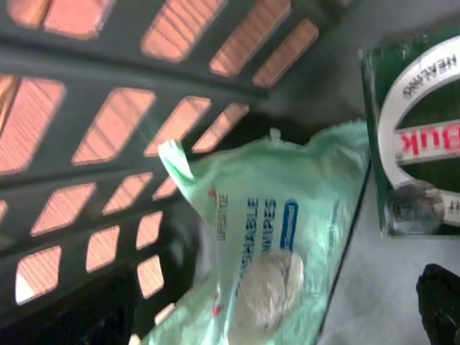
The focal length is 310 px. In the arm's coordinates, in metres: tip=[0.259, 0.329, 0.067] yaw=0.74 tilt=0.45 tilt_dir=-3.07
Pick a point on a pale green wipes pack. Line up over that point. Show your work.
Pale green wipes pack: pixel (270, 191)
Spot straight below the gripper: (284, 267)
Offset right in the image ≈ -0.004 m
Offset up in the image ≈ 0.027 m
Image right, in the arm's axes = (cos(yaw), sin(yaw)) = (cos(0.74), sin(0.74)) = (0.738, 0.674)
Image up, in the arm's axes = (-sin(yaw), cos(yaw)) = (-0.674, 0.738)
Move = offset right * image right + offset up * image up = -0.004 * (0.738, 0.674) + 0.027 * (-0.674, 0.738) = (-0.021, 0.017) m
Target = tip + move = (0.259, 0.329) + (-0.021, 0.017) = (0.238, 0.346) m
Distance to move = sqrt((-0.021)^2 + 0.017^2) = 0.027 m
Lined up already (within 0.02 m)? 0.027 >= 0.02, so no
